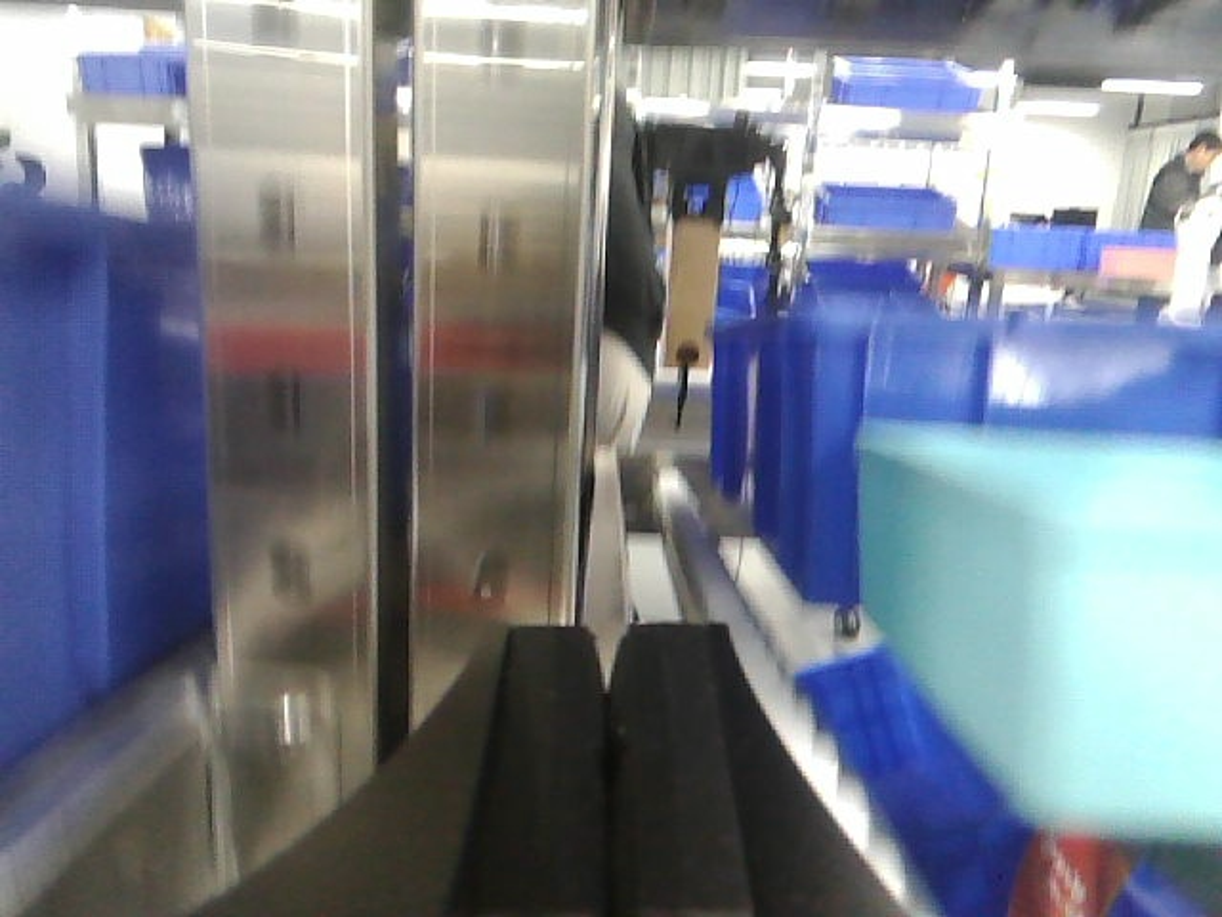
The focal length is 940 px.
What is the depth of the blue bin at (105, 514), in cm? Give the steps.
Real size ~ 14.0 cm
Edges: (105, 220), (105, 696)
Size in the image = 696 - 220 = 476 px
Distance = focal length * real size / size in the image = 940 * 14.0 / 476 = 27.6 cm
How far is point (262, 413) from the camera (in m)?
0.268
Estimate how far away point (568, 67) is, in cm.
23.2
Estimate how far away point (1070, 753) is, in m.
0.299
